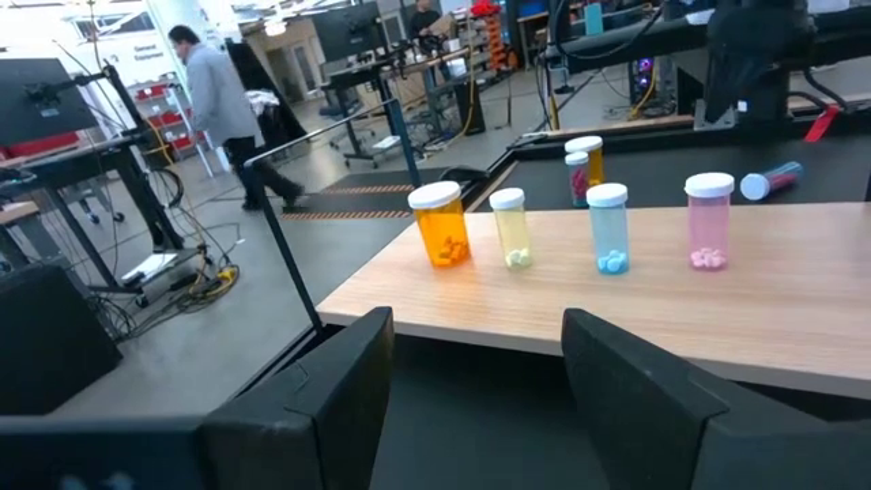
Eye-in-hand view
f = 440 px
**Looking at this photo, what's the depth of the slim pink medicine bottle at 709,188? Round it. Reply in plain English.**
The slim pink medicine bottle at 709,188 sits 27cm from the camera.

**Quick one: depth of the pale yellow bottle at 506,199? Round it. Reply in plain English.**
Along the camera's viewing axis, the pale yellow bottle at 506,199 is 35cm out.

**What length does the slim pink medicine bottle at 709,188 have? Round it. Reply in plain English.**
Tip to tip, the slim pink medicine bottle at 709,188 measures about 7cm.

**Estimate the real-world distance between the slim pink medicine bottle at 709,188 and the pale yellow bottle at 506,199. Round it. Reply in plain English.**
distance from the slim pink medicine bottle at 709,188 to the pale yellow bottle at 506,199 is roughly 14cm

